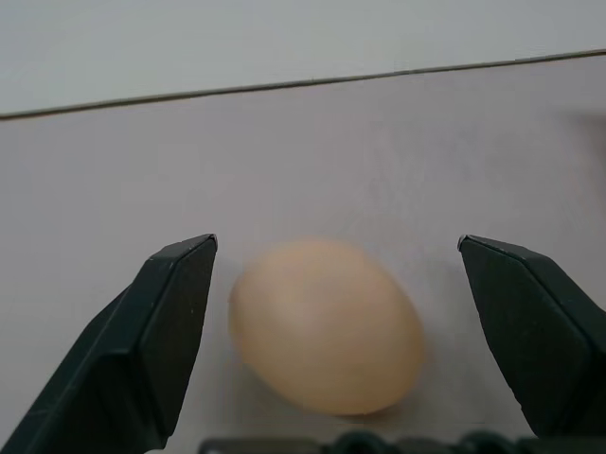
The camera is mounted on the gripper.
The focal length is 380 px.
How far from the camera would you say the surface at (x=393, y=329) is (centimetres)? Answer: 7.4
How far from the camera would you say the surface at (x=303, y=307) is (centimetres)? Answer: 7.1
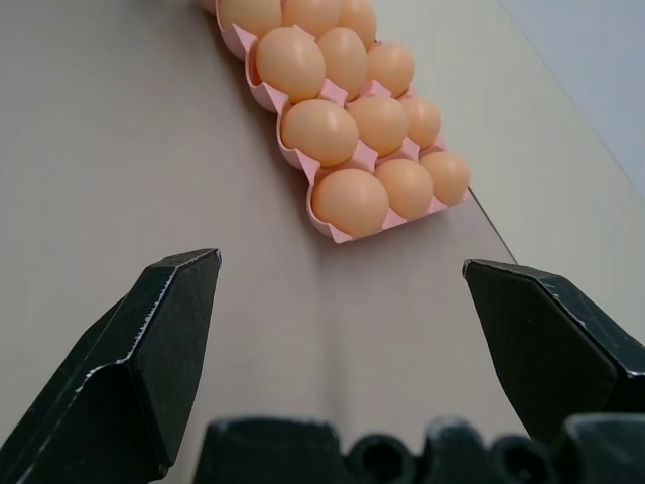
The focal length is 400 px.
How far from the camera would you say the surface at (x=312, y=312) is (centimetres)? Answer: 20.3
How far from the camera would you say the surface at (x=351, y=224) is (centimetres)? Answer: 21.4
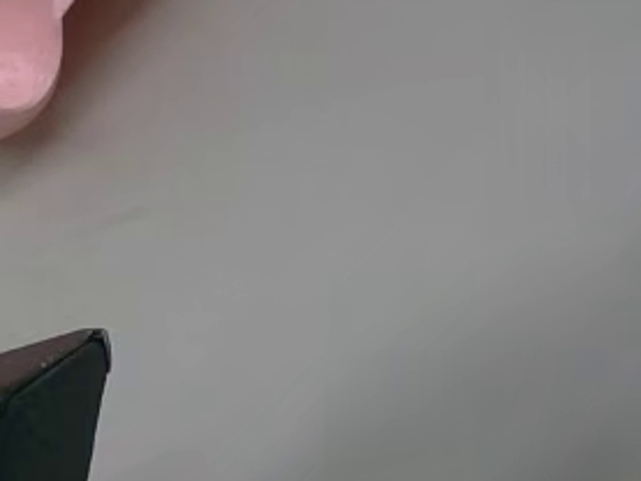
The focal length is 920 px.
How far from the camera would you say the surface at (x=47, y=209) is (centimetres)? Answer: 19.8
How far from the camera would you say the surface at (x=130, y=75) is (centimetres)? Answer: 21.0
